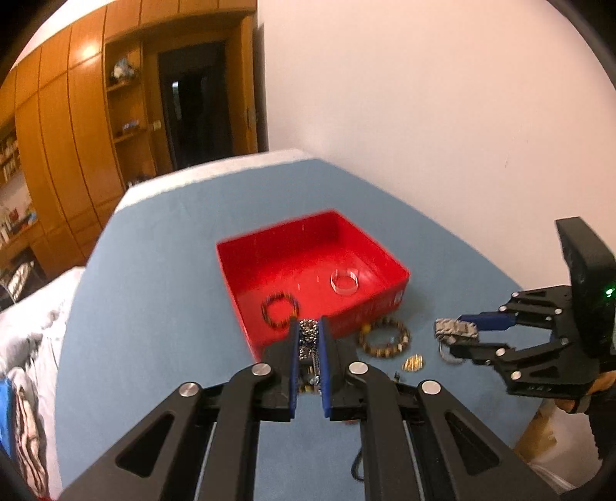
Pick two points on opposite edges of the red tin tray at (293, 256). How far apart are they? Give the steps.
Real size ≈ 26.9 cm
Edge pixels: (233, 304), (390, 254)
Apparent size = √((390 − 233)² + (304 − 254)²) = 165 px
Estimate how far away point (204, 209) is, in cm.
64.1
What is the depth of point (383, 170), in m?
0.784
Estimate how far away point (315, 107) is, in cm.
100.2
